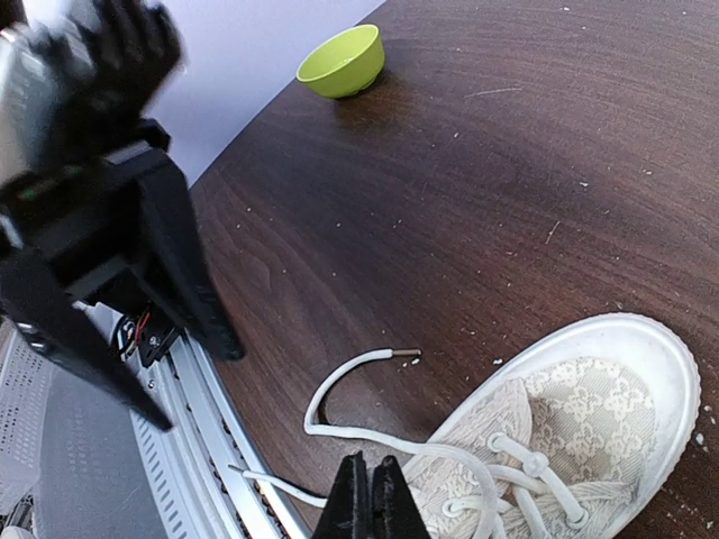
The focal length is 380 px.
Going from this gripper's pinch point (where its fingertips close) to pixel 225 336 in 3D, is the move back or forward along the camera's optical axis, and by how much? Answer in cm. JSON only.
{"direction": "forward", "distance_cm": 3.7}

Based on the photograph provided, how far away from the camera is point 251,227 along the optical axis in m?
0.389

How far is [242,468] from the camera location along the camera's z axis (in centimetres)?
24.7

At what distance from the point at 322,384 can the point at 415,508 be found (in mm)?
188

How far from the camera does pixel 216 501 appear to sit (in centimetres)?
23.8

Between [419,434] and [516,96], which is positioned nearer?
[419,434]

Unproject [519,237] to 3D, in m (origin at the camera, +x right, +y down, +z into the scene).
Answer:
(0.098, -0.019, 0.230)

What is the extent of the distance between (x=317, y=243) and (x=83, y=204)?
0.225 m

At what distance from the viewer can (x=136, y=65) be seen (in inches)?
2.52

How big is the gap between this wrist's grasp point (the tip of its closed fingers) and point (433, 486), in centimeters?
5.6

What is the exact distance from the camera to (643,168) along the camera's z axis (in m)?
0.203

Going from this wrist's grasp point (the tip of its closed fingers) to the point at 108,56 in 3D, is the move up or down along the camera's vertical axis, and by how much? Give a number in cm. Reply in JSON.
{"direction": "up", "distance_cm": 9.7}

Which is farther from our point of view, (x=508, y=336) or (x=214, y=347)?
(x=508, y=336)

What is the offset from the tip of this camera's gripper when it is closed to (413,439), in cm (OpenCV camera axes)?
(2.6, 4.3, 10.8)

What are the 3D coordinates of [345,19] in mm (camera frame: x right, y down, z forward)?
(-37, -456, 601)

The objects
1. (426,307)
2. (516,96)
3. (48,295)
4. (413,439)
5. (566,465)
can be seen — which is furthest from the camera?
(516,96)

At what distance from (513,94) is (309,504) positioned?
35.5 centimetres

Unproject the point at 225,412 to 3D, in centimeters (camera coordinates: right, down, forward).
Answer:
(-11.4, 11.8, 28.1)

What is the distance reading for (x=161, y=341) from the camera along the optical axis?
1.173 ft

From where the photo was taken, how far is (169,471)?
0.273 meters

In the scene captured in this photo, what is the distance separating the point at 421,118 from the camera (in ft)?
1.113

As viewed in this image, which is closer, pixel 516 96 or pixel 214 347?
pixel 214 347

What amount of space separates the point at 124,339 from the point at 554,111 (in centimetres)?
53.8

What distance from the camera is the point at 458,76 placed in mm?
345

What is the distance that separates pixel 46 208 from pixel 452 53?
410 mm

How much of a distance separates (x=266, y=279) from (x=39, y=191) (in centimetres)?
24.5

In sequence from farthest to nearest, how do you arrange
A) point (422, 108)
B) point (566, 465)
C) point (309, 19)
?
point (309, 19) → point (422, 108) → point (566, 465)
